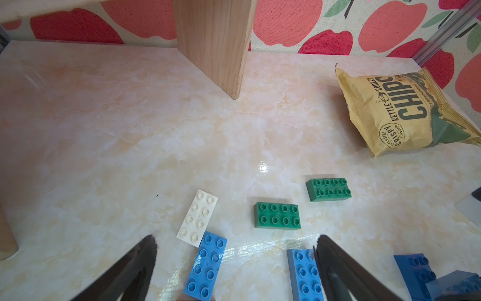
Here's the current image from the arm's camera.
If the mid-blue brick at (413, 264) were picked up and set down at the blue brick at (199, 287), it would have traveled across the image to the left.
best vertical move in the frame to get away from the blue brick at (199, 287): up
